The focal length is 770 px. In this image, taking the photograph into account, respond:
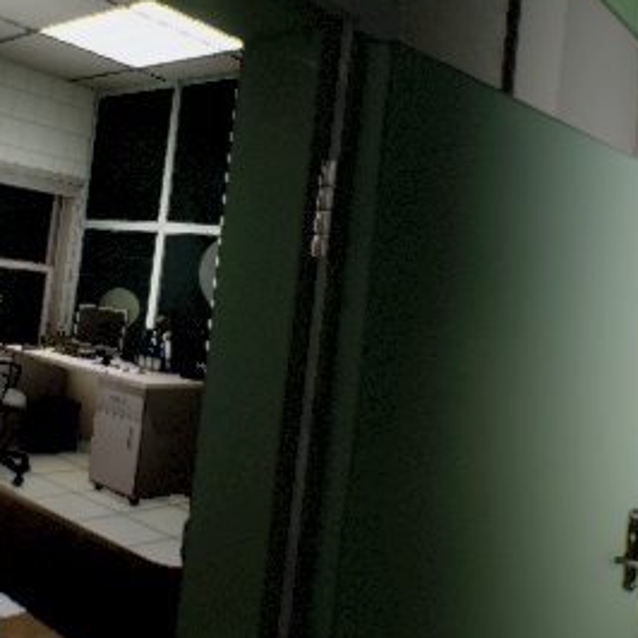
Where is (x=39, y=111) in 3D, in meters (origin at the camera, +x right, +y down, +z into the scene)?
(-2.50, -1.86, 6.39)

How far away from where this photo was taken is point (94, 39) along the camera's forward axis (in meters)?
5.29

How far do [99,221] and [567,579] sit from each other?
5.49 m

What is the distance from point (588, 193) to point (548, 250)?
0.25 metres

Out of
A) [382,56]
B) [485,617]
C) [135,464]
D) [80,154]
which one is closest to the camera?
[382,56]

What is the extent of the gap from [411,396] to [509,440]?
1.35 feet

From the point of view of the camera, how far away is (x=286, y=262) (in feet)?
4.68

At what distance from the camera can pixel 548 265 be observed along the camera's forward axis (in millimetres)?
1941

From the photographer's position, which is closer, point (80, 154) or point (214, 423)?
point (214, 423)

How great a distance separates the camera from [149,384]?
516 cm

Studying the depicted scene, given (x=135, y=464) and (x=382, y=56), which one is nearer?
(x=382, y=56)

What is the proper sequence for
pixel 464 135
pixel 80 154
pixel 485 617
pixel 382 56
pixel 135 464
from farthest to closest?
1. pixel 80 154
2. pixel 135 464
3. pixel 485 617
4. pixel 464 135
5. pixel 382 56

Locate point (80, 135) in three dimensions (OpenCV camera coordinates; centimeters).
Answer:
(-224, -173, 679)

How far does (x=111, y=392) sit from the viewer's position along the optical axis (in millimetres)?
5438

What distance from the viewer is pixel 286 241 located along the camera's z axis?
1428mm

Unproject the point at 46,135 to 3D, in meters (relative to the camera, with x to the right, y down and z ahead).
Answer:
(-2.46, -1.66, 6.48)

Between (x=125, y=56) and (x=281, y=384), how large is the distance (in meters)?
4.98

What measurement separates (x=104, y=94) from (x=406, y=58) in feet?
19.7

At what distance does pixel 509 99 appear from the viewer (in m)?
1.74

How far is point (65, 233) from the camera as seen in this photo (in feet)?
22.4

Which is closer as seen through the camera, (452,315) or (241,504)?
(241,504)

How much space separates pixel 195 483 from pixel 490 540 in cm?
70

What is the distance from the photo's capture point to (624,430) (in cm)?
237
